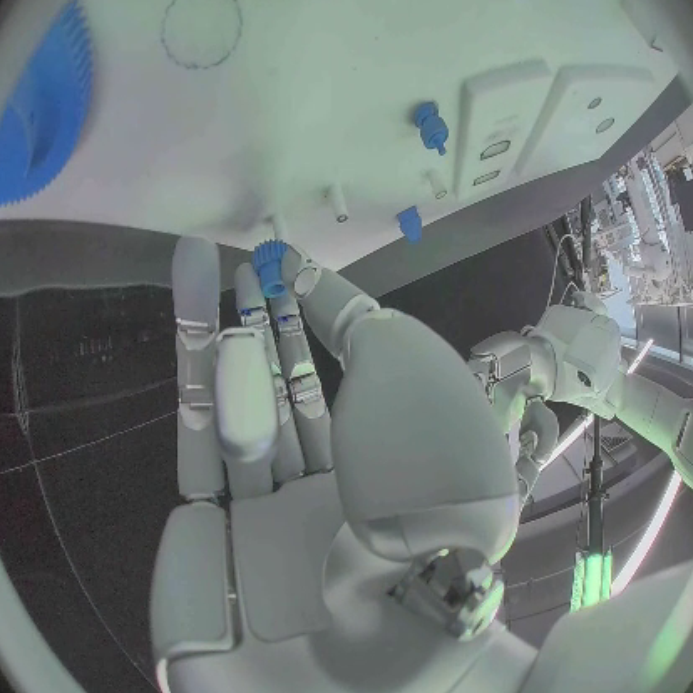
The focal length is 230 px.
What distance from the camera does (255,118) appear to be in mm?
68

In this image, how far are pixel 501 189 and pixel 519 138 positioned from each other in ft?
0.355

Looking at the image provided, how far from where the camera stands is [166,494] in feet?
1.400

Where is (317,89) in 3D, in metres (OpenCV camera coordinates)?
(-0.012, -0.081, 0.066)

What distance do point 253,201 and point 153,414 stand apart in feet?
1.935

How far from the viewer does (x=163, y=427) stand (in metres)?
0.463

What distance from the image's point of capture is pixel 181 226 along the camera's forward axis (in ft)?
0.342

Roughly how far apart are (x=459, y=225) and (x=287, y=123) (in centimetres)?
29.3

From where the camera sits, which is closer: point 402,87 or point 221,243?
point 402,87

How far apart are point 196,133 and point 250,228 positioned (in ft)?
0.257

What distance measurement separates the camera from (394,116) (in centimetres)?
9.0

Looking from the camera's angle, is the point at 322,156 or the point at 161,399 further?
the point at 161,399

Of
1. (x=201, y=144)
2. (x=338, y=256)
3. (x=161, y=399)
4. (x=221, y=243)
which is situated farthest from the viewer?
(x=161, y=399)

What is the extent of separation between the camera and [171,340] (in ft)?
1.644

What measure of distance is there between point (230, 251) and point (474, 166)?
19.9 centimetres

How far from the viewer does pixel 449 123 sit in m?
0.099

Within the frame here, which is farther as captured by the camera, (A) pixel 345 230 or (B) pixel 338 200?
(A) pixel 345 230

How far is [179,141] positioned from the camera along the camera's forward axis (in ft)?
0.197

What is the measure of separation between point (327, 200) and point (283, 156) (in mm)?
55

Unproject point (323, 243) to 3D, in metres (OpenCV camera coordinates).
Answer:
(-0.022, -0.081, 0.212)

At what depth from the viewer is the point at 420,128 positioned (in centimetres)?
9.5

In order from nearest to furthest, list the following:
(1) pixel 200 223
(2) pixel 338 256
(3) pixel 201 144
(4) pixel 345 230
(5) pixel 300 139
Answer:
(3) pixel 201 144
(5) pixel 300 139
(1) pixel 200 223
(4) pixel 345 230
(2) pixel 338 256

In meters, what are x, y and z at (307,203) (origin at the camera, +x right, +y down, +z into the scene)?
(-0.027, -0.078, 0.140)
